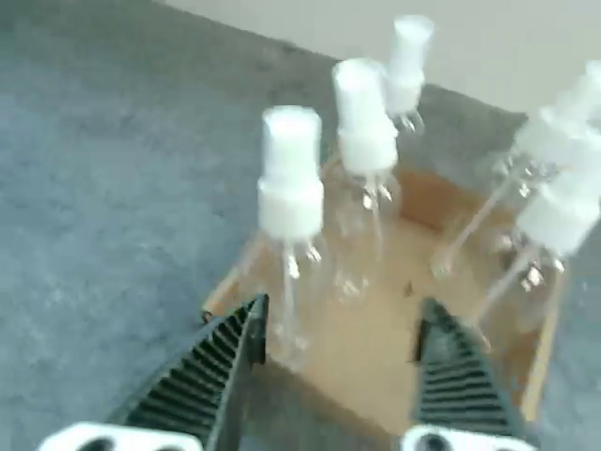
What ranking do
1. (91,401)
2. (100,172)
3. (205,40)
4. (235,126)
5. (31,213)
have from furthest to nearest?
1. (205,40)
2. (235,126)
3. (100,172)
4. (31,213)
5. (91,401)

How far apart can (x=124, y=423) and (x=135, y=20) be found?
0.48 m

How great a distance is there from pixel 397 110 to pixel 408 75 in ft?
0.06

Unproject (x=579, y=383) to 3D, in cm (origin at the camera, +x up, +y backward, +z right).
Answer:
(-8.7, -23.2, 14.8)

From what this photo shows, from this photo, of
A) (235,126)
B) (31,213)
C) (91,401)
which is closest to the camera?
(91,401)

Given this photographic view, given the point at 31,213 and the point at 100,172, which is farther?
the point at 100,172

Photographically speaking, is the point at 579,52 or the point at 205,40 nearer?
the point at 579,52

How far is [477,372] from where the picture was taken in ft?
0.31

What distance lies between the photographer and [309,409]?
217 mm

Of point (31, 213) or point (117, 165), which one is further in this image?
point (117, 165)

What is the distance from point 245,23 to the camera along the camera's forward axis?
45.1 centimetres

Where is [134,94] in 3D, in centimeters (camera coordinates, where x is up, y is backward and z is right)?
(11.5, -37.3, -15.4)

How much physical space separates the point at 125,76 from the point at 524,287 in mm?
371

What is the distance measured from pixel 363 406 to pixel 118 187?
8.68 inches

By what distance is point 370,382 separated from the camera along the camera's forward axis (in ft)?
0.74

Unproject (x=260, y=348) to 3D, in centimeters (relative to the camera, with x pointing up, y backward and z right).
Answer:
(-3.1, -10.8, -1.3)

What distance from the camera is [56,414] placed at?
20.8 cm

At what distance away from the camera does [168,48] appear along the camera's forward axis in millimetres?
423

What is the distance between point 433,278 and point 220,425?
0.21m

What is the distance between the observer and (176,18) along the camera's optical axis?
0.46 m

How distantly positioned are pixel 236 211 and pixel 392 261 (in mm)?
113

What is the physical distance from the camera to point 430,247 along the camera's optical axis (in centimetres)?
28.4

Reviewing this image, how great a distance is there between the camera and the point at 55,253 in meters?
0.27
